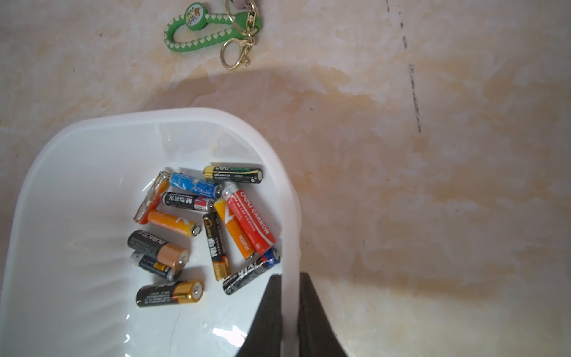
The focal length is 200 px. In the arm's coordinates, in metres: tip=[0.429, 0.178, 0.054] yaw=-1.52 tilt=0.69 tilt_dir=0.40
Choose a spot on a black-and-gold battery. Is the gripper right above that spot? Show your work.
Black-and-gold battery: pixel (179, 291)
Spot straight below the gripper: (304, 268)
Offset right in the picture ≈ -0.086 m
Offset up in the picture ≈ -0.017 m
Picture right, in the arm's axes = (cos(yaw), sin(yaw)) = (cos(-1.52), sin(-1.52)) = (0.051, -0.999)
Picture up, in the arm's axes = (-sin(yaw), cos(yaw)) = (0.999, 0.051)
Move = offset right × picture right + offset up × picture up = -0.086 × (0.051, -0.999) + (-0.017) × (0.999, 0.051) = (-0.021, 0.085) m
Goal = tip + move = (0.429, 0.178) + (-0.021, 0.085) = (0.408, 0.263) m
Distance to move = √((-0.021)² + 0.085²) = 0.088 m
Lined up (within 0.02 m)? 0.088 ≥ 0.02, so no
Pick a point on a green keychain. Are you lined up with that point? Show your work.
Green keychain: pixel (246, 23)
Spot straight below the gripper: (304, 268)
Offset right in the picture ≈ -0.040 m
Offset up in the picture ≈ 0.170 m
Picture right, in the arm's axes = (cos(yaw), sin(yaw)) = (cos(-1.52), sin(-1.52)) = (0.051, -0.999)
Picture up, in the arm's axes = (-sin(yaw), cos(yaw)) = (0.999, 0.051)
Move = offset right × picture right + offset up × picture up = -0.040 × (0.051, -0.999) + 0.170 × (0.999, 0.051) = (0.168, 0.049) m
Goal = tip + move = (0.429, 0.178) + (0.168, 0.049) = (0.597, 0.227) m
Distance to move = √(0.168² + 0.049²) = 0.175 m
Lined up (within 0.02 m)? 0.175 ≥ 0.02, so no
